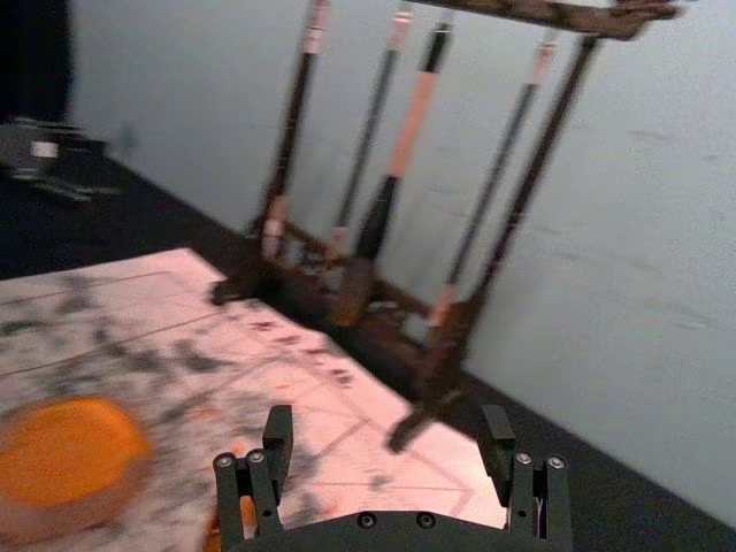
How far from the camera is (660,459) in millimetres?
417

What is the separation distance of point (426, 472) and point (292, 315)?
0.232 metres

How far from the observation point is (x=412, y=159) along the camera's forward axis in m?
0.508

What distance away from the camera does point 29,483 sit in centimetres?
25.0

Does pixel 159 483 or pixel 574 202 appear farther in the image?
pixel 574 202

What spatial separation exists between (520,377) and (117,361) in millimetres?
385

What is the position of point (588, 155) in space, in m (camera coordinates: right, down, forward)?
(0.203, -0.110, 0.410)

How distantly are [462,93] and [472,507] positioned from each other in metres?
0.385

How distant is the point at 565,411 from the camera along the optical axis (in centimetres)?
45.7

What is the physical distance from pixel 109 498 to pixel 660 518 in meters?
0.417

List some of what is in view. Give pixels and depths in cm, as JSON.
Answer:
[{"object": "dish", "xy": [73, 452], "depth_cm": 27.6}]

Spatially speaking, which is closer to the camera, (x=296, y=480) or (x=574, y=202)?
(x=296, y=480)

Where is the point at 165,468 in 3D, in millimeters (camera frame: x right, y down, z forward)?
(-132, 127, 296)

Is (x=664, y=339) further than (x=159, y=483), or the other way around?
(x=664, y=339)

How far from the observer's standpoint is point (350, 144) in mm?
553

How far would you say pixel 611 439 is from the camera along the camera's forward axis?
437 mm

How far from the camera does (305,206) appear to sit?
60.7cm

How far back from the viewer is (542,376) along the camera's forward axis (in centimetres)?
46.4
